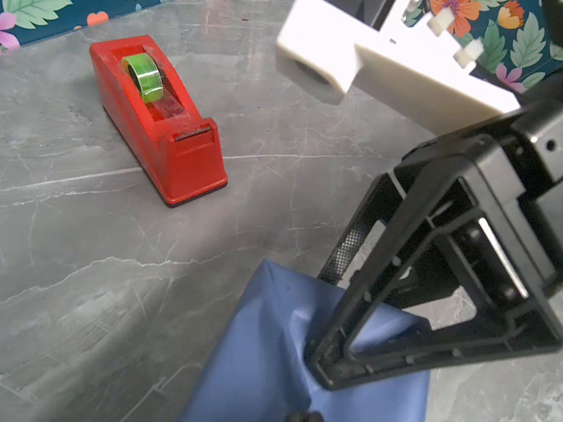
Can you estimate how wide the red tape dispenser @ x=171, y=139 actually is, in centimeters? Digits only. 7
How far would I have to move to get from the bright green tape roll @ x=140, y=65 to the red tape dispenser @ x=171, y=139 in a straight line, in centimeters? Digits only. 8
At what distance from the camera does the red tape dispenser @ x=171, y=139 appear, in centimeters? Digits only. 27
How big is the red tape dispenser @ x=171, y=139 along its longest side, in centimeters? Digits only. 16
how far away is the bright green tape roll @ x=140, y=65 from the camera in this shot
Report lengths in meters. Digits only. 0.30
